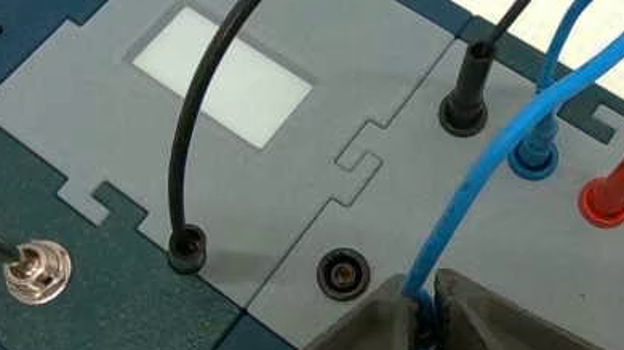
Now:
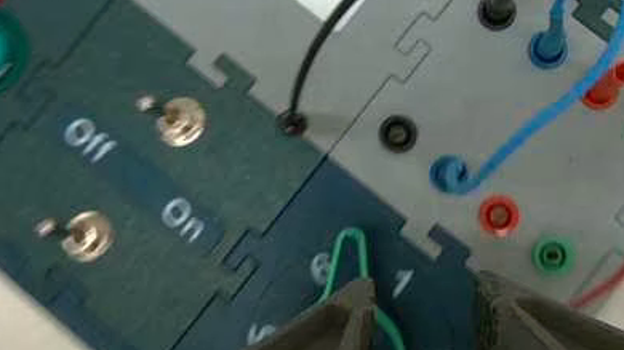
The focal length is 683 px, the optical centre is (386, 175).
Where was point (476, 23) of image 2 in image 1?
[437, 128]
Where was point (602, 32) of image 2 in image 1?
[598, 134]
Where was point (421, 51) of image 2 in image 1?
[370, 167]
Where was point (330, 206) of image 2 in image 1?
out of view
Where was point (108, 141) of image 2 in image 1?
out of view
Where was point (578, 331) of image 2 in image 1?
on the gripper
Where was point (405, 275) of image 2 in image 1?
out of view
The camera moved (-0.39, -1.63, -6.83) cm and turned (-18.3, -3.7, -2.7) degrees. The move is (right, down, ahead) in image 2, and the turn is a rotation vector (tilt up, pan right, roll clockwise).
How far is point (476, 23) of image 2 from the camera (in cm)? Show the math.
Same point in image 1: (437, 128)
Lens distortion: small
Corrected for the turn = (437, 128) rotated by (18.3, 3.7, 2.7) degrees = (496, -102)
Parallax in y = -102 − 23 = -125 px
Pixels from centre = -102 − 175 = -277 px
Depth = (focal length × move down − pixels from centre × move ahead) / parallax = (683 × (-1.63) − (-277) × (-6.83)) / (-125) = (-1113.29 − 1891.91) / (-125) = -3005.2 / (-125) = 24.0 cm
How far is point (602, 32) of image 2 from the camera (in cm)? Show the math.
Same point in image 1: (598, 134)
Lens distortion: small
Corrected for the turn = (598, 134) rotated by (18.3, 3.7, 2.7) degrees = (673, -89)
Parallax in y = -89 − 32 = -121 px
Pixels from centre = -89 − 175 = -264 px
Depth = (focal length × move down − pixels from centre × move ahead) / parallax = (683 × (-1.63) − (-264) × (-6.83)) / (-121) = (-1113.29 − 1803.12) / (-121) = -2916.41 / (-121) = 24.1 cm
